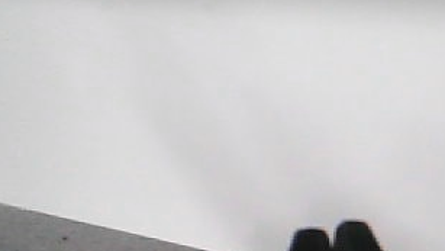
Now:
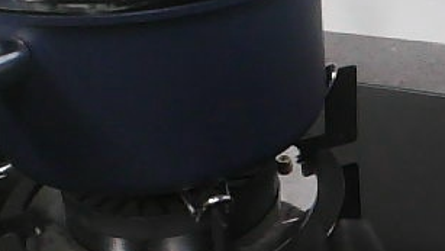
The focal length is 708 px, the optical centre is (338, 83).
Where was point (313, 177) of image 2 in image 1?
out of view
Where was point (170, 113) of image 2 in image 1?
out of view
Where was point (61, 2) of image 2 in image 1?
out of view
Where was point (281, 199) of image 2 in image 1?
out of view
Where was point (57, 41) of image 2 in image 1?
out of view
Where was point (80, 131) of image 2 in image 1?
out of view
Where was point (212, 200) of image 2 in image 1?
out of view
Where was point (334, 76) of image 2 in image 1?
out of view
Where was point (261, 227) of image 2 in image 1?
out of view
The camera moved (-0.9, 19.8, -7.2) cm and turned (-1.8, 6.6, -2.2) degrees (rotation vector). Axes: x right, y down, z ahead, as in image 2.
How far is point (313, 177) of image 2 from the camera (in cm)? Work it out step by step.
In image 1: out of view, so can't triangulate
Estimated depth: about 39.6 cm
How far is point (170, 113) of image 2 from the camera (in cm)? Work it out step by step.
In image 1: out of view, so can't triangulate
Estimated depth: about 27.4 cm
